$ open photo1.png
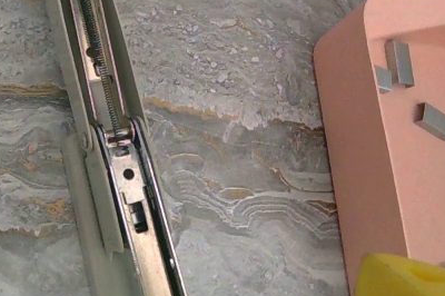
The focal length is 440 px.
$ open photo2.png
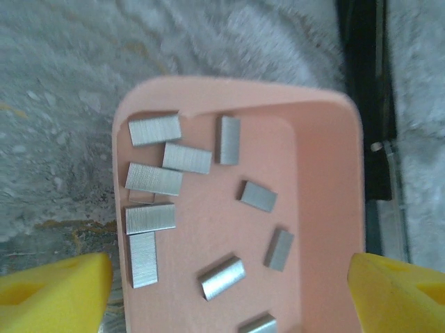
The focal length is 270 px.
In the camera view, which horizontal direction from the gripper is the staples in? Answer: Left.
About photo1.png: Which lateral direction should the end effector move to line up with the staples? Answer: Right.
